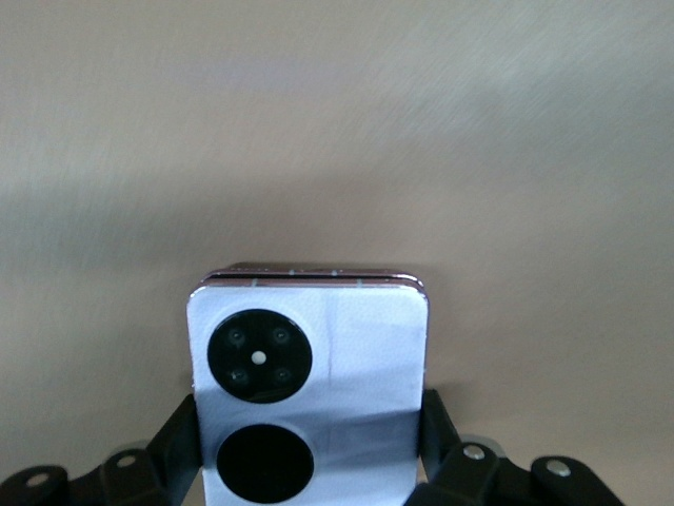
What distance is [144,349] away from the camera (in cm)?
14.2

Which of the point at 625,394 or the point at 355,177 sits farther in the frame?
the point at 625,394

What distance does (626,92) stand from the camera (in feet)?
0.423

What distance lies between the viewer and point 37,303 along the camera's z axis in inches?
5.39

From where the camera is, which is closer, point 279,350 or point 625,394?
point 279,350

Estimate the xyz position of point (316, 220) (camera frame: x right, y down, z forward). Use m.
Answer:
(-0.008, -0.011, 0.134)

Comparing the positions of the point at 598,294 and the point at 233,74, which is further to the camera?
the point at 598,294

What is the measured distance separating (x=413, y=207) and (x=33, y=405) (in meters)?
0.152

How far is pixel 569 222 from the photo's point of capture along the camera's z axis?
138 millimetres

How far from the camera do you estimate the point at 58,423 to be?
0.482 ft

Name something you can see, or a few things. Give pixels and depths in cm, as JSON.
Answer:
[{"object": "phone", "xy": [310, 364], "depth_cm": 12.3}]

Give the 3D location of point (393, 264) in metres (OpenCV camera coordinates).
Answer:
(0.018, 0.003, 0.139)

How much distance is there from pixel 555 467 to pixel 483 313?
0.055 meters

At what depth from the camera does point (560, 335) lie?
0.147 meters

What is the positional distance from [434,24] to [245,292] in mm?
98

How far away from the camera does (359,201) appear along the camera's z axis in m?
0.133

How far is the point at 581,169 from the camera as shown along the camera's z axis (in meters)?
0.134

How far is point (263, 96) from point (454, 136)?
6.1cm
